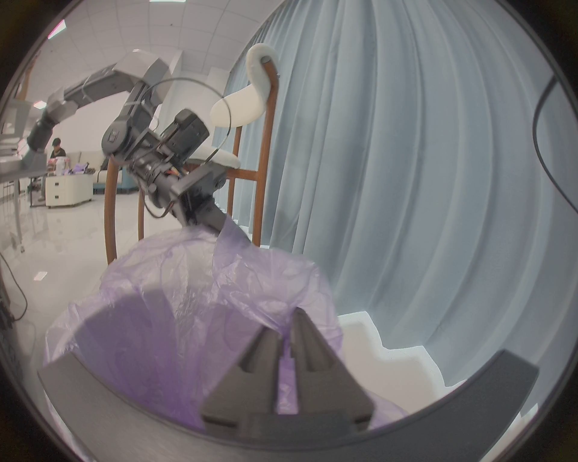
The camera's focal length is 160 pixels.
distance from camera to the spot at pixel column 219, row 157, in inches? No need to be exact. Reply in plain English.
Around 13 in.
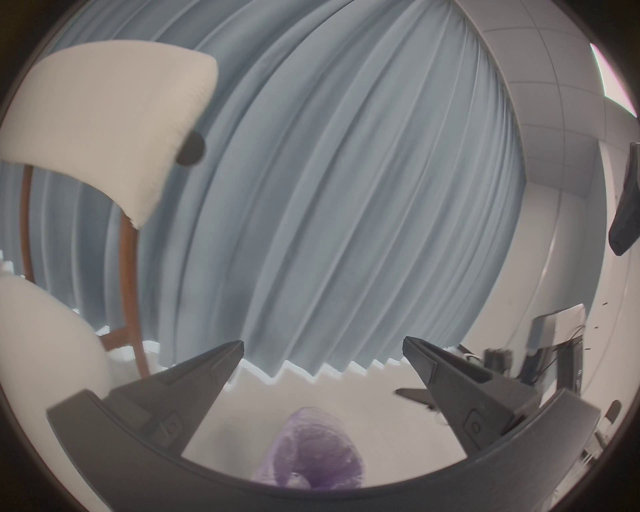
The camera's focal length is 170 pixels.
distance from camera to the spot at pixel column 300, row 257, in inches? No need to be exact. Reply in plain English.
Around 21 in.
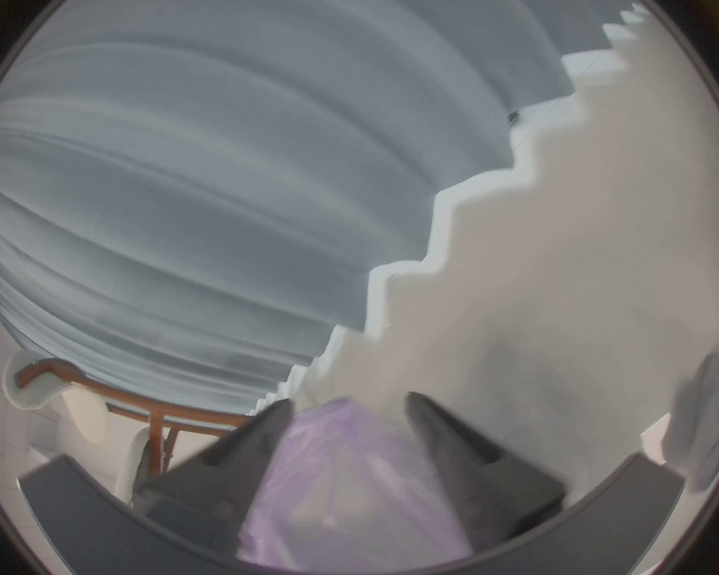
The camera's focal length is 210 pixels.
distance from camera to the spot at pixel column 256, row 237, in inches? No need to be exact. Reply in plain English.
Around 12 in.
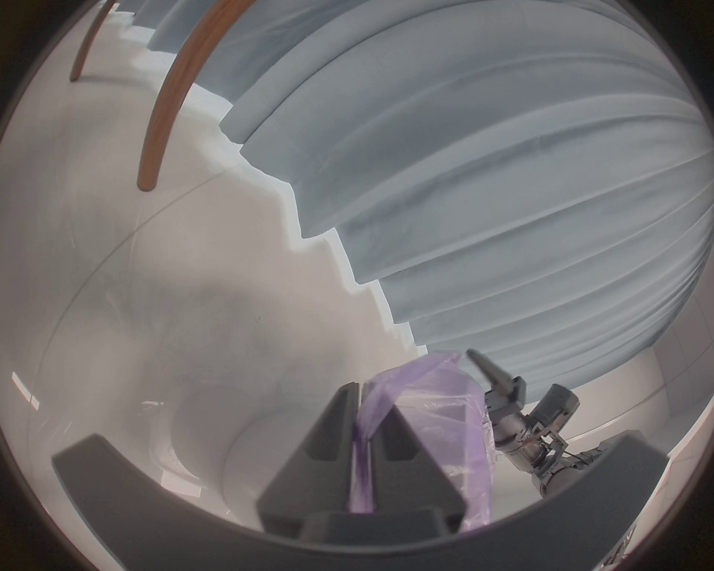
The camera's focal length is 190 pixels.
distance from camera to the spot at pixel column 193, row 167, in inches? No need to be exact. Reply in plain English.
Around 8 in.
